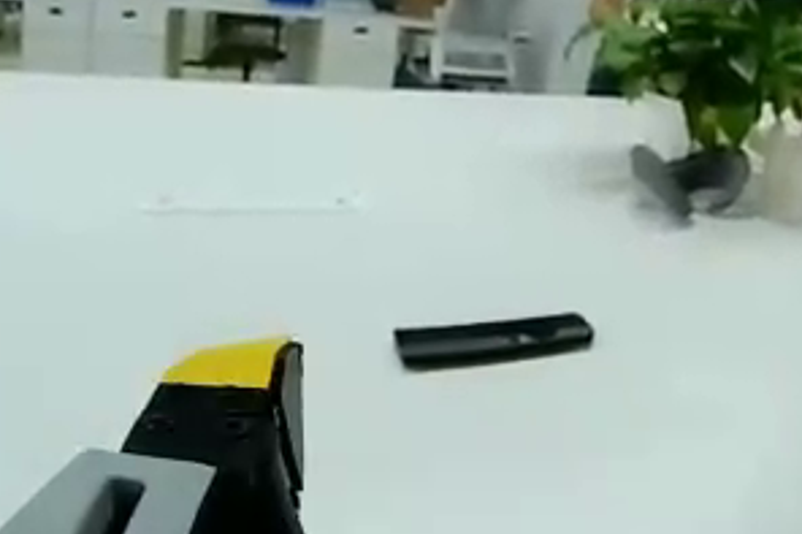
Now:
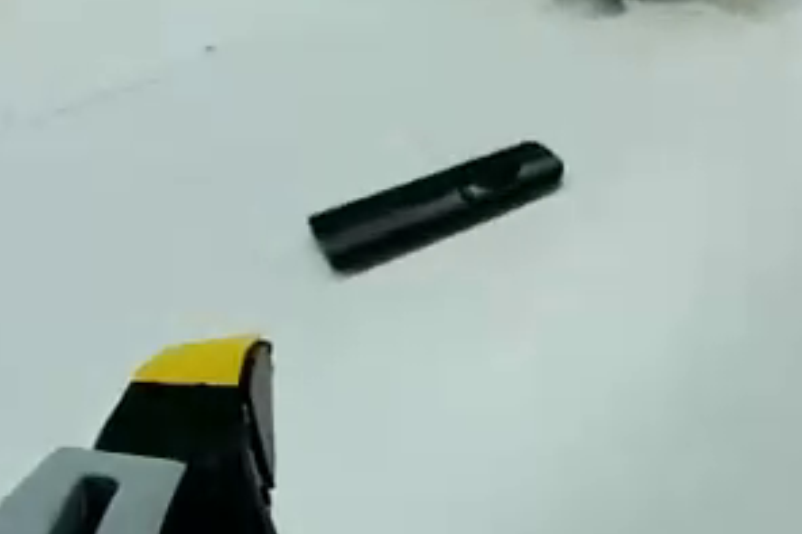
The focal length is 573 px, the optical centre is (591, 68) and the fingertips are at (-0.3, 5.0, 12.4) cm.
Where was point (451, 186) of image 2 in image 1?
[507, 331]
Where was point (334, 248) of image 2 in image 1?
[408, 352]
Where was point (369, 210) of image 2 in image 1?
[441, 334]
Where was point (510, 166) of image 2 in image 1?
[553, 327]
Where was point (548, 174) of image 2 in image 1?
[581, 337]
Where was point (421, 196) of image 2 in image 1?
[482, 333]
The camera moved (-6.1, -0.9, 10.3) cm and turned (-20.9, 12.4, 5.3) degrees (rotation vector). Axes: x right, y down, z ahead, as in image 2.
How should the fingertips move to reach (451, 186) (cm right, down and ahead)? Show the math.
In image 1: (507, 331)
Lens distortion: too large to triangulate
Depth ~ 30.1 cm
Right of the camera ~ -7.6 cm
Down from the camera ~ 6.4 cm
Offset = (right, down, depth) - fingertips = (-7.6, 6.4, 30.1) - (-0.3, 5.0, 12.4) = (-7.3, 1.4, 17.7) cm
If I closed now, would that point be between the fingertips? no
